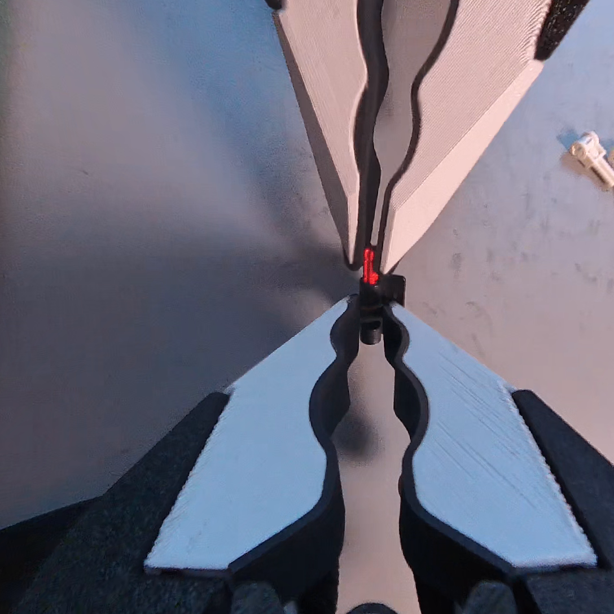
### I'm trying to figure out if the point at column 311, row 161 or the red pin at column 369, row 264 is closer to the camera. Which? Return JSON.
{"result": "red pin at column 369, row 264"}

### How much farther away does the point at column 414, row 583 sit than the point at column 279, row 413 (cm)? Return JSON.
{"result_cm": 5.4}

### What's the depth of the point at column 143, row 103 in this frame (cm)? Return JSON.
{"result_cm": 18.1}

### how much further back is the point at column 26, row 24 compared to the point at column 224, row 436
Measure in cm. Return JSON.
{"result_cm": 10.2}

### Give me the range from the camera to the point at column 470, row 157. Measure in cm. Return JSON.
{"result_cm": 11.1}

